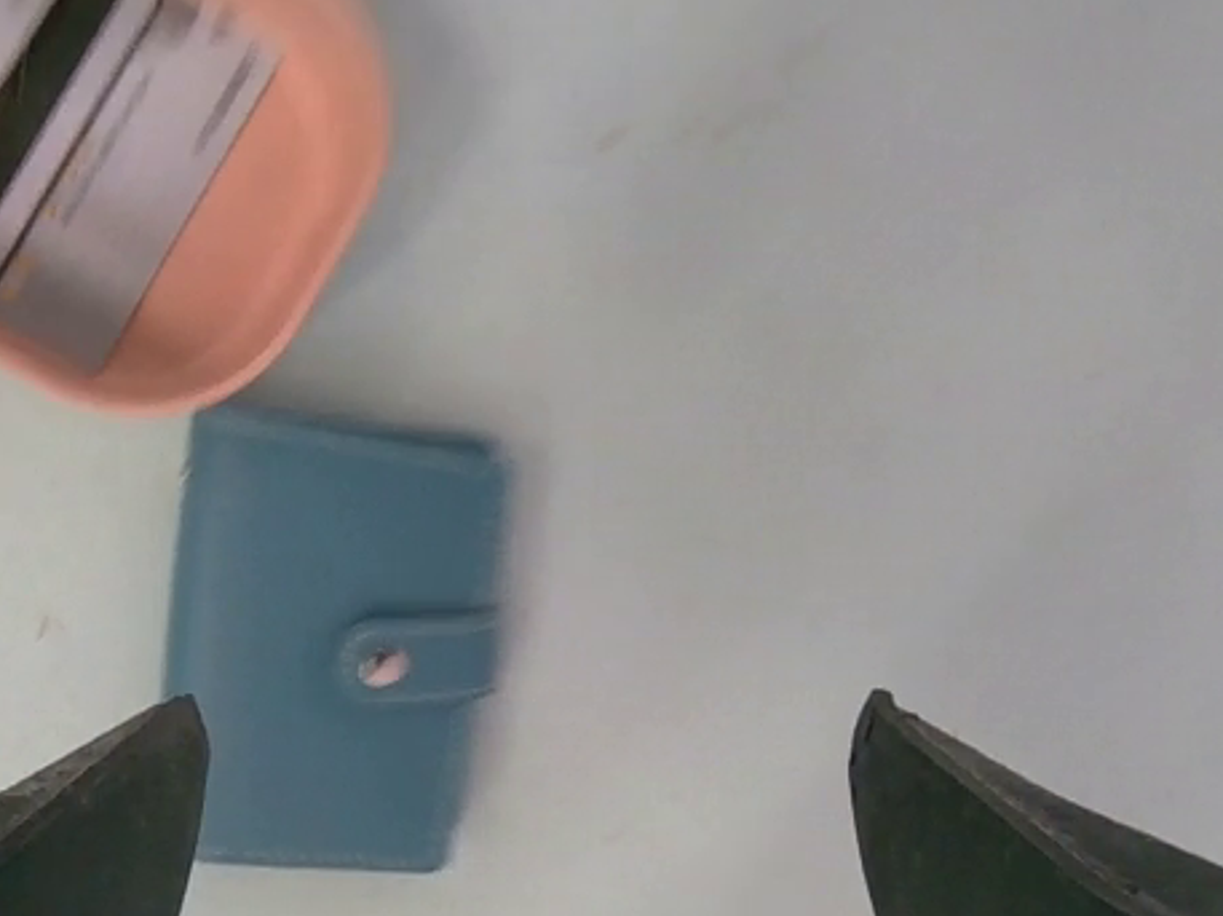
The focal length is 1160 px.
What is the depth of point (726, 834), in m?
0.339
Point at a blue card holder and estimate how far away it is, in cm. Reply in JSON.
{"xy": [341, 515], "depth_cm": 27.0}
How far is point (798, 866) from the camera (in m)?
0.349
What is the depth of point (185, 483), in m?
0.266
